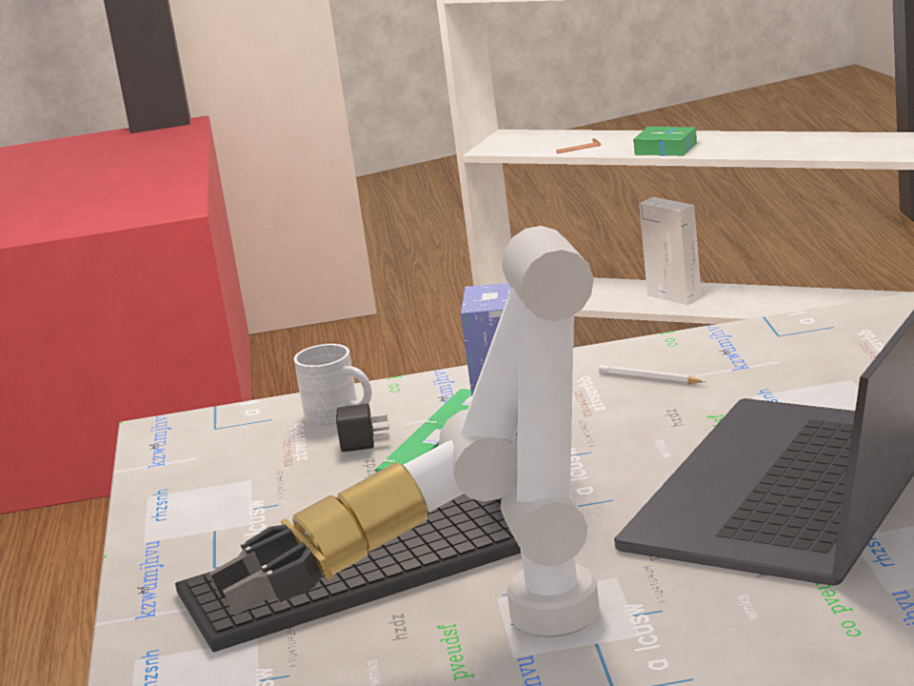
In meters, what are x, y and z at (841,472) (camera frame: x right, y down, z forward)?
(0.386, 0.129, 1.835)

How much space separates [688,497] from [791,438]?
160mm

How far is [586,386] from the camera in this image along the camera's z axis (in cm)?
213.7

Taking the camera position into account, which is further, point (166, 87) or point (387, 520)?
point (166, 87)

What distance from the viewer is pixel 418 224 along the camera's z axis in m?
4.72

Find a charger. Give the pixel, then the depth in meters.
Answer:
(359, 427), 2.036 meters

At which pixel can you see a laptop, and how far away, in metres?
(790, 481), 1.830 metres

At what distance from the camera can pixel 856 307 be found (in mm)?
2254

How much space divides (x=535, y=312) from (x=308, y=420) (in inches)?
26.07

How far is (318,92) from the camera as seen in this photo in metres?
3.96

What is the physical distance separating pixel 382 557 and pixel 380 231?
2.97 m

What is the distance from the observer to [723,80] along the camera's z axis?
17.976 feet

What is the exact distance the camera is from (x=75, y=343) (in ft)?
10.96

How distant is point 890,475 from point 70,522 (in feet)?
6.57

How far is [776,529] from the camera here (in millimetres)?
1745

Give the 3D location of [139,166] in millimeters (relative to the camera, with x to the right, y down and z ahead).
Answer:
(-630, -351, 3629)

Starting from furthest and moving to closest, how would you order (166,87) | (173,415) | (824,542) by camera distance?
(166,87), (173,415), (824,542)

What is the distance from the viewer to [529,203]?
4764 mm

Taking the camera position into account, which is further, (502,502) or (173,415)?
(173,415)
